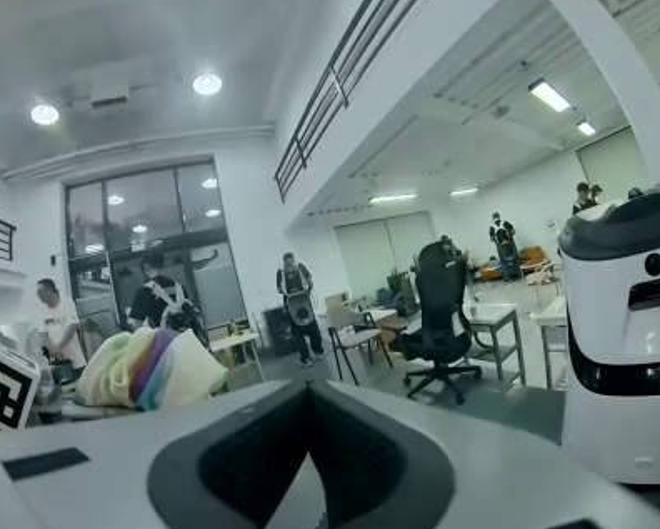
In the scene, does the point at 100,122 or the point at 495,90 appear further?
the point at 100,122

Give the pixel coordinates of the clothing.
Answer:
(147, 369)

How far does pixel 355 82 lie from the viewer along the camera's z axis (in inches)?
102.31

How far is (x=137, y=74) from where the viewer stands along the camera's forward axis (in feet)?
10.465

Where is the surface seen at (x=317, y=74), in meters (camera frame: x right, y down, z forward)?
(-0.159, -3.012, 3.412)

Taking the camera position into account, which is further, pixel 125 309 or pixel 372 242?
pixel 372 242

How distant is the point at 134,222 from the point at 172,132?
7.575 ft

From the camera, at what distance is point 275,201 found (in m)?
5.839

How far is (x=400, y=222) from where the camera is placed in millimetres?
7014

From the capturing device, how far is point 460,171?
4991 millimetres

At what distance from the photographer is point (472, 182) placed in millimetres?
5753

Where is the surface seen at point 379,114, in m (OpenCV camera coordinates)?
(0.499, -1.465, 2.237)

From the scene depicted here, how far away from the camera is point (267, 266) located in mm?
5574

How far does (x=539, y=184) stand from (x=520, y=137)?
2322 mm

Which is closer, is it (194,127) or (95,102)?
(95,102)

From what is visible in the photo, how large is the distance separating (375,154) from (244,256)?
3.519 metres

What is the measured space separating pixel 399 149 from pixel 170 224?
499.0 centimetres

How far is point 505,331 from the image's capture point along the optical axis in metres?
2.819
